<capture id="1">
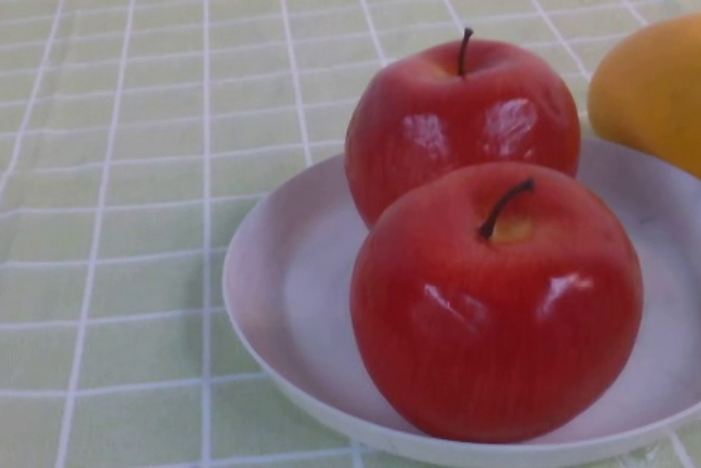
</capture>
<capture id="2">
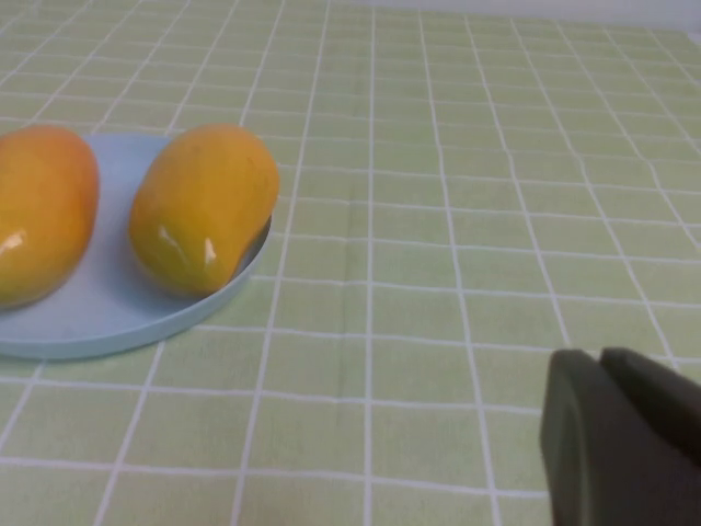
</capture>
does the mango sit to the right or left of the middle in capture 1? Right
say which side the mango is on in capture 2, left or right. Left
